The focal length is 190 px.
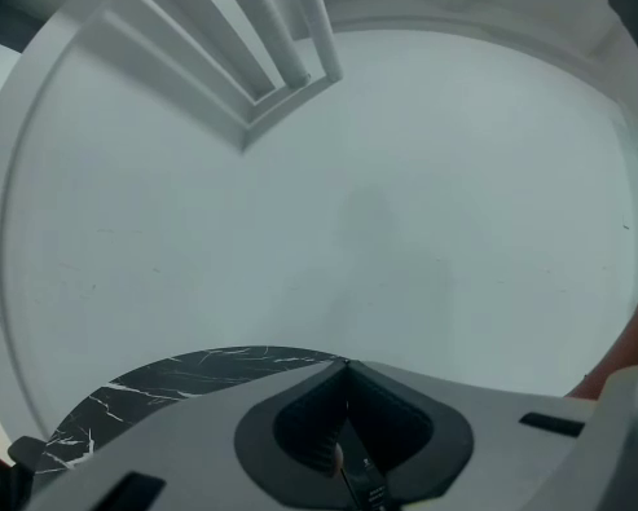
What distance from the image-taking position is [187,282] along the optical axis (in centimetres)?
78.6

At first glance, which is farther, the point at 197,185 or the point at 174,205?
the point at 197,185

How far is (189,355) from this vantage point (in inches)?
20.42

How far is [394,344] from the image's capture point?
735mm

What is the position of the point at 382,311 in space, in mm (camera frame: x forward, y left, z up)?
(758, -260, -231)

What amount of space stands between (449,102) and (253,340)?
4.986ft

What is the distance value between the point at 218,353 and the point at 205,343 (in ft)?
1.589

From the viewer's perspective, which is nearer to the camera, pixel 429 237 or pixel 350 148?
pixel 429 237

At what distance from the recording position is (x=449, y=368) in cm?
65.1

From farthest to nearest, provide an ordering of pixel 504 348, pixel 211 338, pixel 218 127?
pixel 211 338, pixel 218 127, pixel 504 348

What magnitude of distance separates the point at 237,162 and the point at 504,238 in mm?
1331

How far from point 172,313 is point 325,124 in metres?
1.077

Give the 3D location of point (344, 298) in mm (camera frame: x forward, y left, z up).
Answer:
(810, -108, -182)

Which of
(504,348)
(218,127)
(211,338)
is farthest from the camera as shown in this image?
(211,338)

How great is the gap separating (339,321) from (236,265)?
591 millimetres

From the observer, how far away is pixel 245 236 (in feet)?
3.191

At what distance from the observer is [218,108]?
0.786 meters

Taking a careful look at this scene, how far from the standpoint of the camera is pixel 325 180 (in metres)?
0.847

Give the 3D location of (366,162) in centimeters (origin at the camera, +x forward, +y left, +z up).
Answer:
(78.8, -19.8, 40.6)

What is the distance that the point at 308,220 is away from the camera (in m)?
0.869

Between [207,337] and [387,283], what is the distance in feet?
3.107

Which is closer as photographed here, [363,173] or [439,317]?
[439,317]

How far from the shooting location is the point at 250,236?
96.2 centimetres
